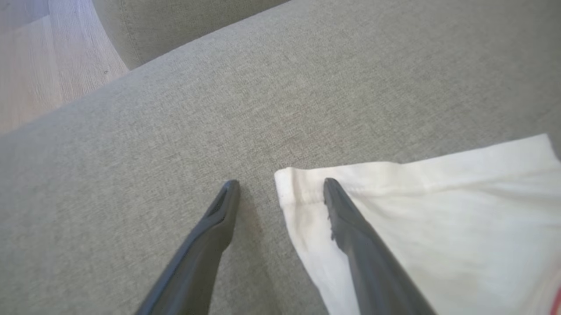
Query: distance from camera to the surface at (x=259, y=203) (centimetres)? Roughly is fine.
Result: 10 centimetres
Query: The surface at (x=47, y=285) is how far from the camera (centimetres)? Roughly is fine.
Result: 9 centimetres
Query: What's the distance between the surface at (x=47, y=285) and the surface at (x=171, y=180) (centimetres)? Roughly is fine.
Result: 7 centimetres
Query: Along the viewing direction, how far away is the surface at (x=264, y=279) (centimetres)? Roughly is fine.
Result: 9 centimetres
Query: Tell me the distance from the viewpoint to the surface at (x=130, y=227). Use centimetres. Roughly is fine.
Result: 10 centimetres
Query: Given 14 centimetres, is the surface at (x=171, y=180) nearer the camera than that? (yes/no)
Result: Yes
